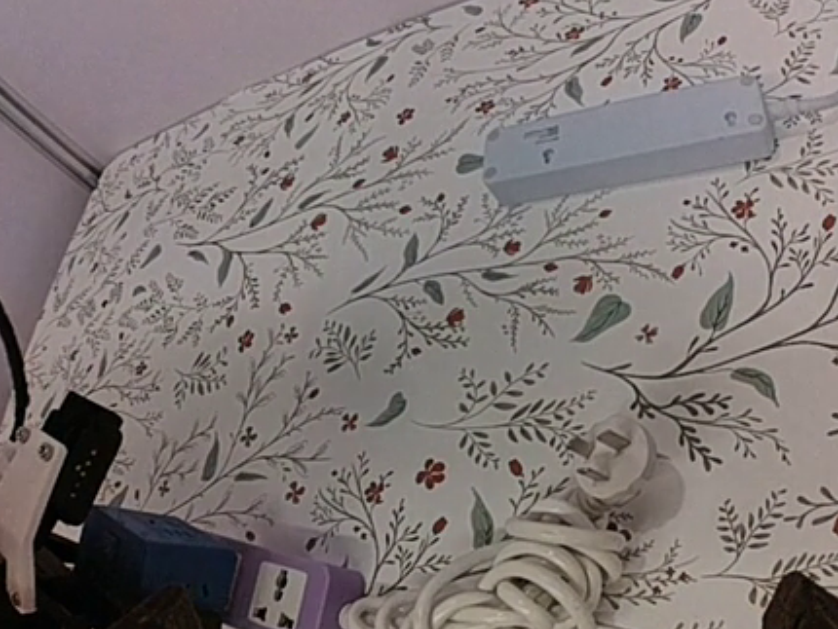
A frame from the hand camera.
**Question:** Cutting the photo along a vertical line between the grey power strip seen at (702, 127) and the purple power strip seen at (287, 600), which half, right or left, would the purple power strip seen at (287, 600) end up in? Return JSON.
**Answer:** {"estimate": "left"}

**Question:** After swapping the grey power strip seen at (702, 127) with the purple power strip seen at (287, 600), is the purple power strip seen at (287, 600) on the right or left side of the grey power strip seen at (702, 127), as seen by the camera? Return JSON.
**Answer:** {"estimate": "right"}

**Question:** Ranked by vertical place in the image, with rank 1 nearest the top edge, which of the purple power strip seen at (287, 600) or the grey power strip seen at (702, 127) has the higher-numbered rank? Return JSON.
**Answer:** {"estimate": "the purple power strip"}

